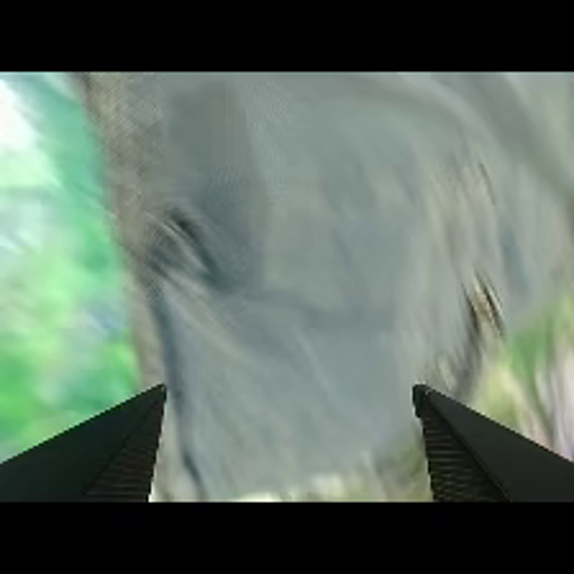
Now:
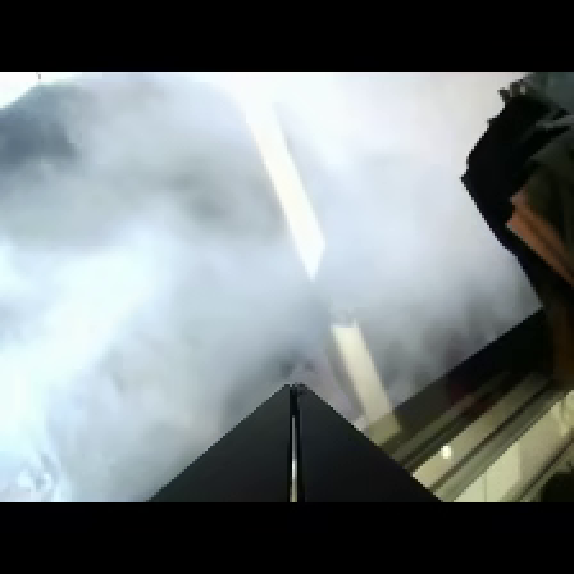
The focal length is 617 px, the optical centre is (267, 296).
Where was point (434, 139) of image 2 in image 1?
out of view
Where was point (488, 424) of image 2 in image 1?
out of view
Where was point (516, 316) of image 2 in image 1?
out of view
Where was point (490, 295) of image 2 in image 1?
out of view
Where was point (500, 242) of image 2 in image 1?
out of view
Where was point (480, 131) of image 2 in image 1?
out of view
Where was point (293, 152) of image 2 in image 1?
out of view
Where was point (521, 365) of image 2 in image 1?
out of view
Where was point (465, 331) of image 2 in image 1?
out of view
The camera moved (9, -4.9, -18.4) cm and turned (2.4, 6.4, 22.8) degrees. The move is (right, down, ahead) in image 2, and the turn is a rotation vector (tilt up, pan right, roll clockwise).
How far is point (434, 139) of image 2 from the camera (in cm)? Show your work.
Same point in image 1: out of view, so can't triangulate
Depth by eye ≈ 74.7 cm
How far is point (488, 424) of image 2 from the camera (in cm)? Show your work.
Same point in image 1: out of view, so can't triangulate
Depth by eye ≈ 68.9 cm
